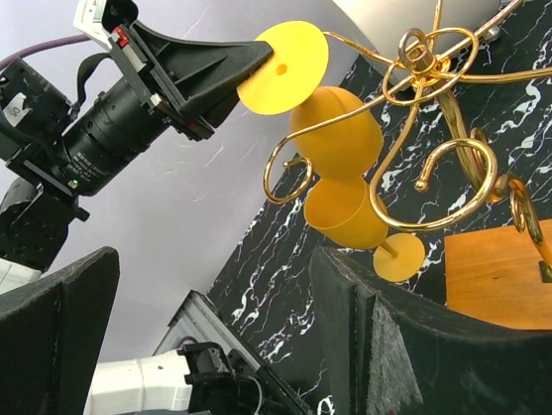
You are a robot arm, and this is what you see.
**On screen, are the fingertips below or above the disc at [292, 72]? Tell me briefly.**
The fingertips appear below the disc at [292, 72] in the image.

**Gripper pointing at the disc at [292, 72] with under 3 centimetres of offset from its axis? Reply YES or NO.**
NO

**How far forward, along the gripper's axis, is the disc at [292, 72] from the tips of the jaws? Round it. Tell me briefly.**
The approach-axis offset between the TCP and the disc at [292, 72] is 18 centimetres.

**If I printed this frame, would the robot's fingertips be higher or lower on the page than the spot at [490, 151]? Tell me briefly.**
The robot's fingertips are lower in the frame.

